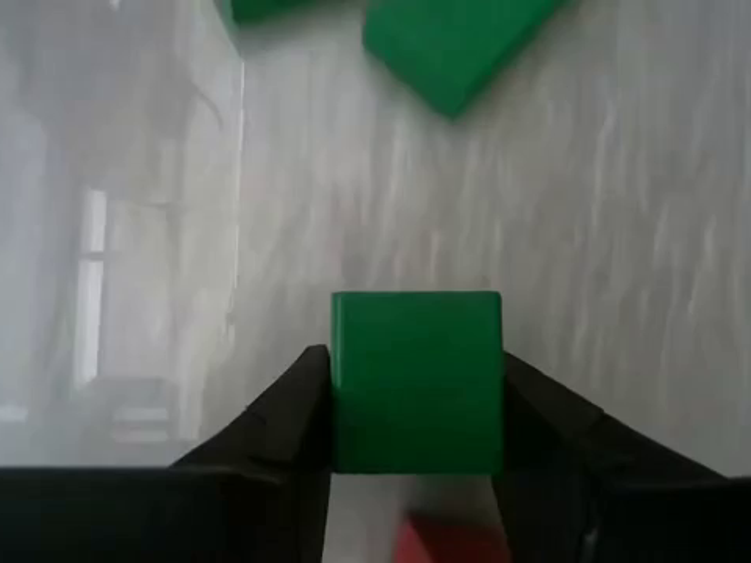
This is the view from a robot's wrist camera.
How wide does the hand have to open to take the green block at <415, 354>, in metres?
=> roughly 0.028 m
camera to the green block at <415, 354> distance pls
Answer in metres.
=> roughly 0.084 m
